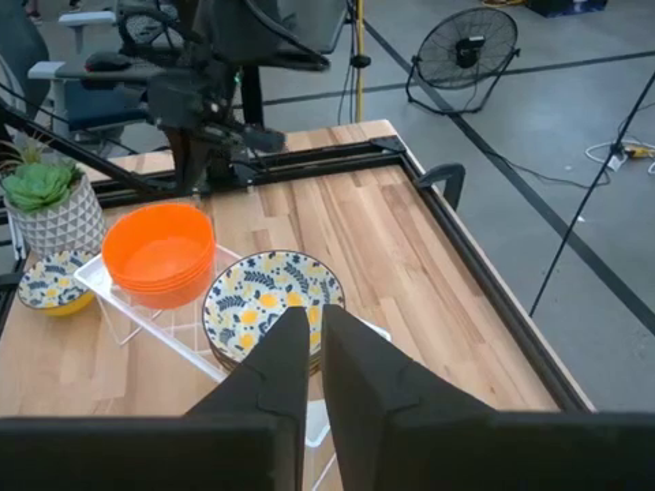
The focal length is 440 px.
How far would my fingertips travel in a straight line to get to the top patterned bowl seen at (279,280)?
32.2 centimetres.

